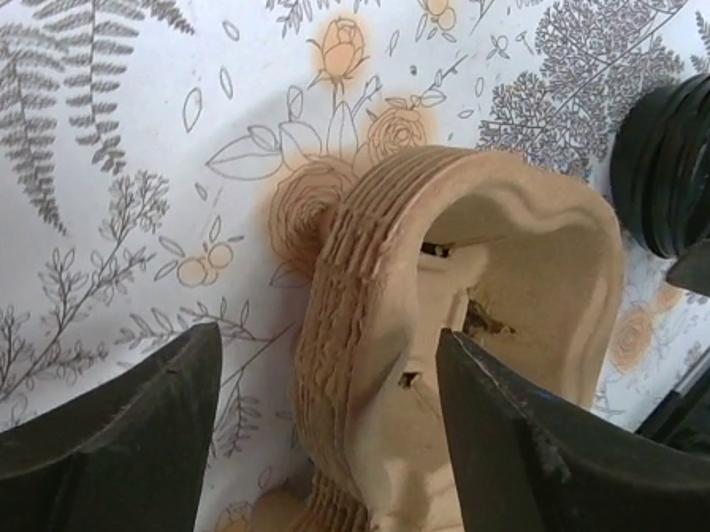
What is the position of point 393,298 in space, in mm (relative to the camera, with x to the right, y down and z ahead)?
(9, 8, 151)

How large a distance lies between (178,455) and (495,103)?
0.631 ft

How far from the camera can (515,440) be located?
87mm

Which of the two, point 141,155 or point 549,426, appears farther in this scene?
point 141,155

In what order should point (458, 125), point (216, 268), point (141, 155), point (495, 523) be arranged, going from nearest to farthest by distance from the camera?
point (495, 523) → point (141, 155) → point (216, 268) → point (458, 125)

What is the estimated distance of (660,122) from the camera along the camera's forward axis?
10.98 inches

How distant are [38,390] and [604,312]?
178 mm

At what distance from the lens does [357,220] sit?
0.159 meters

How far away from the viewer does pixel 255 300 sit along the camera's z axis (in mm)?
208

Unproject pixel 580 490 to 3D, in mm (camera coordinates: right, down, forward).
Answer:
(23, 23, 65)

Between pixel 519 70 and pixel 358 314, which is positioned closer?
pixel 358 314

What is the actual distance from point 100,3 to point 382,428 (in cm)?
14.3

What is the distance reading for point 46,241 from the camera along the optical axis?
0.546 feet

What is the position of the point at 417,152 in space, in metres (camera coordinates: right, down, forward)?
(0.017, -0.030, 0.168)

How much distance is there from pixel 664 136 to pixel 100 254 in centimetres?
23.7

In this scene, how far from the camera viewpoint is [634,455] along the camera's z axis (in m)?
0.075

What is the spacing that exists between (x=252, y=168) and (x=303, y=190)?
2.0 centimetres

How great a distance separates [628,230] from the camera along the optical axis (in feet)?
1.026

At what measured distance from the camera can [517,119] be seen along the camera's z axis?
25.9cm

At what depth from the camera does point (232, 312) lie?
0.204 meters

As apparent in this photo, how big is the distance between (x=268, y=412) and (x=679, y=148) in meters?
0.204

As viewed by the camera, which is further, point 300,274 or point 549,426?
point 300,274

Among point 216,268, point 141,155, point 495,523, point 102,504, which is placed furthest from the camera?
point 216,268
